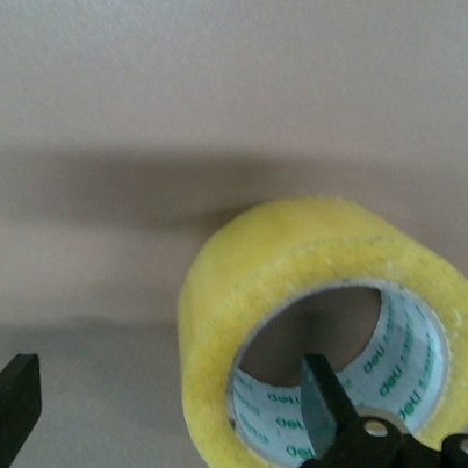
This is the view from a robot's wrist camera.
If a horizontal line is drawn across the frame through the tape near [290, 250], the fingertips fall below it.
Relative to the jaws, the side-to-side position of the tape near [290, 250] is 1.5 inches to the right.
